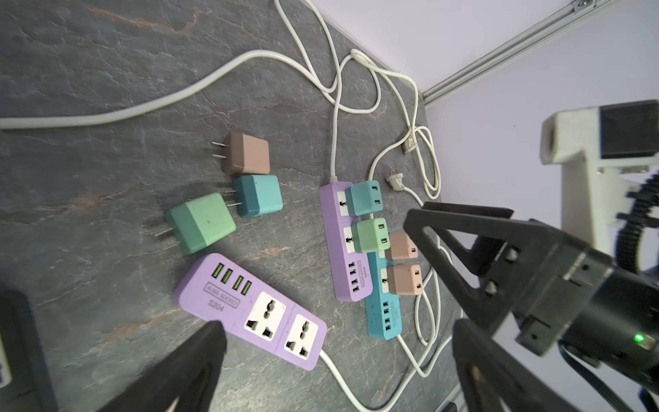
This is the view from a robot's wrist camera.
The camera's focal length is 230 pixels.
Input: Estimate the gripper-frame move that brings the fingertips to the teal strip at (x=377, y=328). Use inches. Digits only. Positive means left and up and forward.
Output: -2.7, -8.9, 6.7
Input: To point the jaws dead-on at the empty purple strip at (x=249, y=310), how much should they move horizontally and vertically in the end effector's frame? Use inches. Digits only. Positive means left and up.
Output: 3.1, -3.8
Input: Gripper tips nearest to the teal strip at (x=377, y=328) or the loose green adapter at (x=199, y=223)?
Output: loose green adapter
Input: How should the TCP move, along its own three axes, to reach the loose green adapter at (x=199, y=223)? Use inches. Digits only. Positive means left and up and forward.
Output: 4.7, -0.9, 4.8
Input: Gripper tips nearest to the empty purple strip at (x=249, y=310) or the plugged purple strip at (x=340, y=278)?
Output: empty purple strip
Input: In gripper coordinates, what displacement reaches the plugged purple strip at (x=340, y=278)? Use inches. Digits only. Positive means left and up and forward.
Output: -0.5, -5.7, 7.2
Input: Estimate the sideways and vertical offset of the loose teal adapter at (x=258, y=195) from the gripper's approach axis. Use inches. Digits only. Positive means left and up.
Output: 3.1, -0.8
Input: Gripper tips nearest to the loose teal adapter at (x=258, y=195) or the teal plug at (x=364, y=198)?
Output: loose teal adapter
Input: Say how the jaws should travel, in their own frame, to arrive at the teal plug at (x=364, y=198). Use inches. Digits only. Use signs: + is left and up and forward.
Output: -1.8, -1.9, 8.8
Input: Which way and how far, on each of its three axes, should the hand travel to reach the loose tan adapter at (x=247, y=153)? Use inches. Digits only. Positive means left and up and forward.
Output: 3.6, 0.7, 7.6
